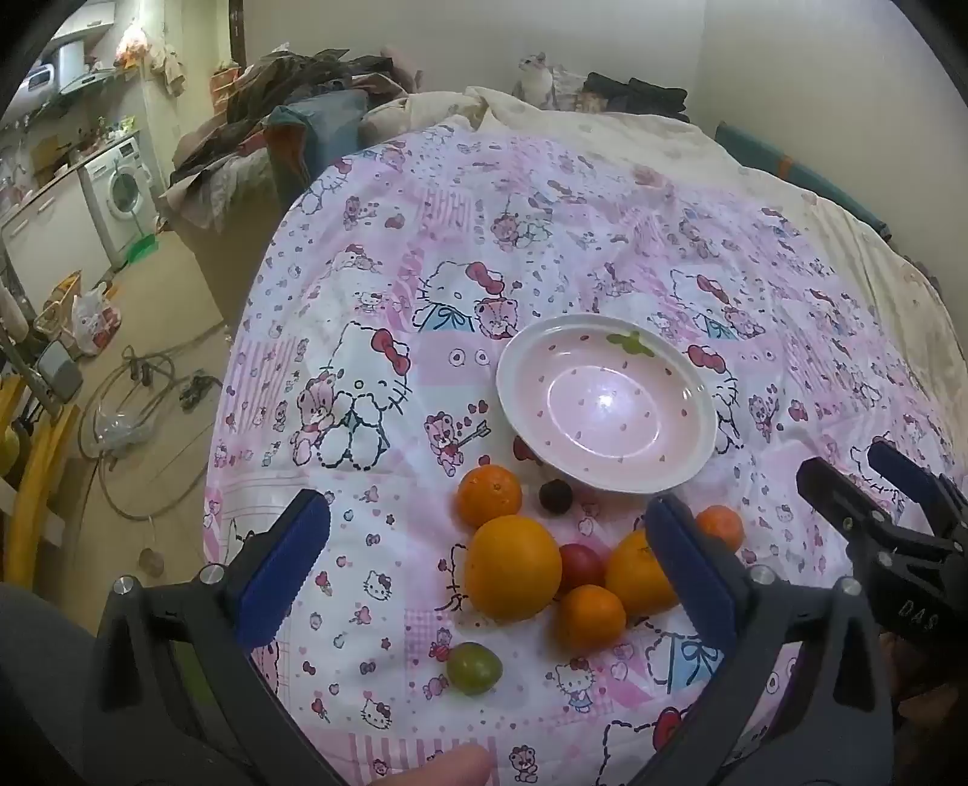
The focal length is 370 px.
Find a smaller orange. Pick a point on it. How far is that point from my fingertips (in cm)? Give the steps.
Where the fingertips would meet: at (485, 485), depth ≈ 13.1 cm
Smaller orange: at (489, 495), depth ≈ 22.7 cm
Forward = object depth − fingertip depth = 22.7 − 13.1 = 9.6 cm
Right of the fingertips ≈ 0.3 cm
Down from the fingertips ≈ 3.2 cm
Total distance = √(forward² + right² + down²) = √(9.6² + 0.3² + 3.2²) = 10.1 cm
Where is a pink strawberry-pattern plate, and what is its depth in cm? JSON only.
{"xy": [526, 363], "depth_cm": 32.8}
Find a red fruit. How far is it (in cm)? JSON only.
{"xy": [581, 565], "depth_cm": 20.7}
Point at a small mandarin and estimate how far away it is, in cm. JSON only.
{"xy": [590, 617], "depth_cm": 17.1}
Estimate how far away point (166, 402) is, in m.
0.834
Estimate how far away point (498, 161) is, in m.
0.588
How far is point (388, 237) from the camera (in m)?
0.431
